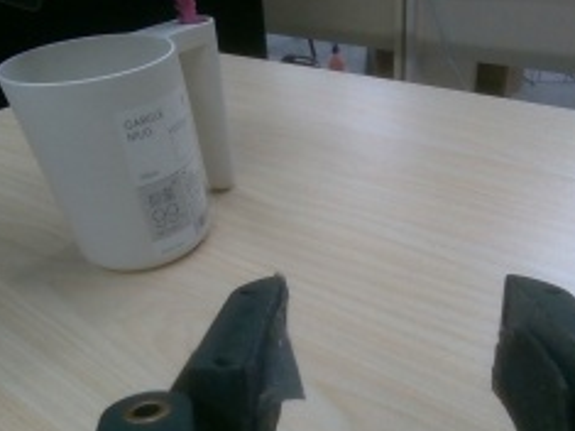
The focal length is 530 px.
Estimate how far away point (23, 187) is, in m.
0.351
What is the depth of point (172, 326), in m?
0.237
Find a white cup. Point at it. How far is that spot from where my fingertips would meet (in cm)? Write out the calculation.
Where the fingertips would meet: pixel (388, 312), depth: about 11.2 cm
White cup: pixel (94, 89), depth: about 21.0 cm
Ahead = object depth - fingertip depth = 21.0 - 11.2 = 9.8 cm
Right of the fingertips: about -10.9 cm
Down from the fingertips: about -8.3 cm
Distance = sqrt(ahead^2 + right^2 + down^2) = sqrt(9.8^2 + (-10.9)^2 + (-8.3)^2) = 16.8 cm
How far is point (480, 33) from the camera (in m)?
1.543
